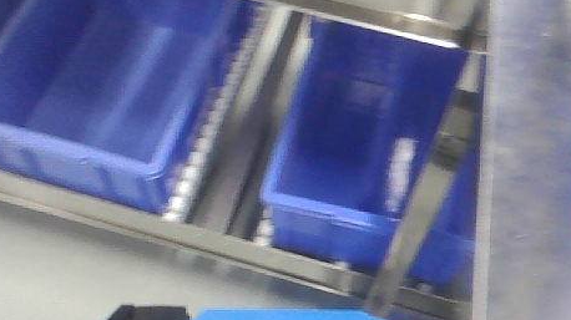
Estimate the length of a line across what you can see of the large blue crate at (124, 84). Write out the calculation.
True size ≈ 36.6 cm
Edges: (8, 31), (200, 120)
Apparent size = √((200 − 8)² + (120 − 31)²) = 212 px
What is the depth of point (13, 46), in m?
1.092
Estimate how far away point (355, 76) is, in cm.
129.5
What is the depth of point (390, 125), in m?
1.220
